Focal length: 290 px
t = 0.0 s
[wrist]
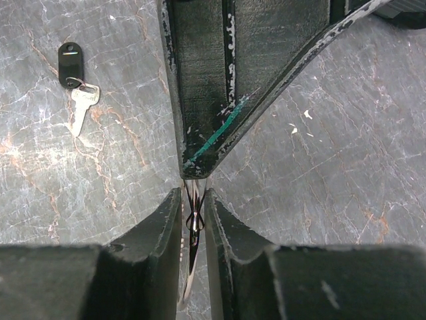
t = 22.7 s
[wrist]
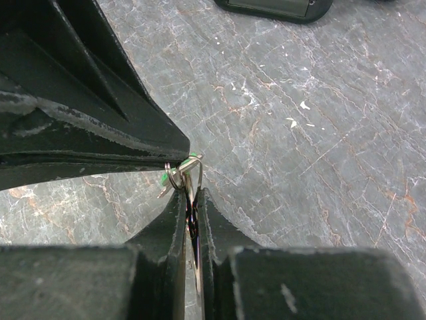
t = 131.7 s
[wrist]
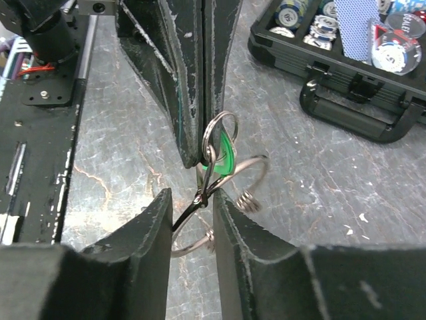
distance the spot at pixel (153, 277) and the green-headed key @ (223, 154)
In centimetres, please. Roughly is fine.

6 cm

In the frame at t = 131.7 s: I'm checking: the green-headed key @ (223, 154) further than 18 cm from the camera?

no

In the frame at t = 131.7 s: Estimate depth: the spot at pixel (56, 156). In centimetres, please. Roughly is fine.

36 cm

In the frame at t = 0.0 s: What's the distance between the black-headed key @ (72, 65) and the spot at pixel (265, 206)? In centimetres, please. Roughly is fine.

23 cm

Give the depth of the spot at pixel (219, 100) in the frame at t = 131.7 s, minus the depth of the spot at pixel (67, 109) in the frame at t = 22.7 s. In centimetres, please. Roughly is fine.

5 cm

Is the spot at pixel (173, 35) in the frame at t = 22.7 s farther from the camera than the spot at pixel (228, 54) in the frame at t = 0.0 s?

yes

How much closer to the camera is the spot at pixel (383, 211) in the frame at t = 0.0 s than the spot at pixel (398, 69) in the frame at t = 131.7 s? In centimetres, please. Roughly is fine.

6 cm

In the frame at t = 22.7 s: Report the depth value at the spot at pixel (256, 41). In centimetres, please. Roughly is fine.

33 cm

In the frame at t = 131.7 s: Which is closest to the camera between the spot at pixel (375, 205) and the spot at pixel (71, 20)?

the spot at pixel (375, 205)

